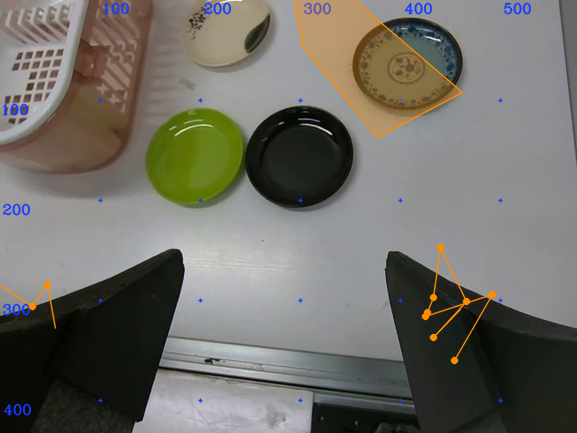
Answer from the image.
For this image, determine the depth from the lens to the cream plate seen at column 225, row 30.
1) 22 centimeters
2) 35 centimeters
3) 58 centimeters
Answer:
3
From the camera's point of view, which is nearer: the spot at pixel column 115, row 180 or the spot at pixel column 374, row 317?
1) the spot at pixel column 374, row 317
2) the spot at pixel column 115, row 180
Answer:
1
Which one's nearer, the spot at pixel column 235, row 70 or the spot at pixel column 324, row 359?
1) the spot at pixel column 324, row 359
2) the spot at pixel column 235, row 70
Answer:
1
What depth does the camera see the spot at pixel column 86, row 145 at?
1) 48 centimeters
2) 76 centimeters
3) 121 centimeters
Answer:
1
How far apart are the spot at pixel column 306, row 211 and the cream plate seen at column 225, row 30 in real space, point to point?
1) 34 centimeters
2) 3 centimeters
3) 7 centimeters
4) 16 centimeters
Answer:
1
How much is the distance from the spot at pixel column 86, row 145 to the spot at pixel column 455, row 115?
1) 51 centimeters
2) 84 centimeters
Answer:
1
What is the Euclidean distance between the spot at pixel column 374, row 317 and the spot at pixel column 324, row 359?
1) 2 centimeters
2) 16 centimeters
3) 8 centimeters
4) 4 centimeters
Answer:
3
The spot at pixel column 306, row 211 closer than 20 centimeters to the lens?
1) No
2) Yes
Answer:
1
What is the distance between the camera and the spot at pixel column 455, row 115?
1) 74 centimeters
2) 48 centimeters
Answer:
2
